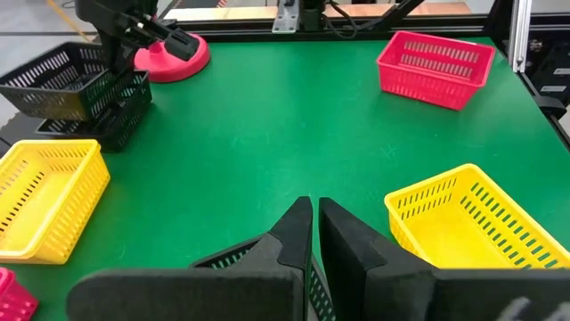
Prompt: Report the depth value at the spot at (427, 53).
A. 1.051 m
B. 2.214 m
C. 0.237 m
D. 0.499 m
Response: D

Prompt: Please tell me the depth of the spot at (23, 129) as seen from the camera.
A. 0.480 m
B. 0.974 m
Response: A

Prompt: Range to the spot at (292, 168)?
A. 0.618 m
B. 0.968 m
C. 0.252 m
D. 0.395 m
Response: D

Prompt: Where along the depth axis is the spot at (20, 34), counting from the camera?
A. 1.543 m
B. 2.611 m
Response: B

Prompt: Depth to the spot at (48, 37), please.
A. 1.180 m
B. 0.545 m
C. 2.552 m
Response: C

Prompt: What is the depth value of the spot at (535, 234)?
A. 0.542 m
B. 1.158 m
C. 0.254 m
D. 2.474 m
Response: C

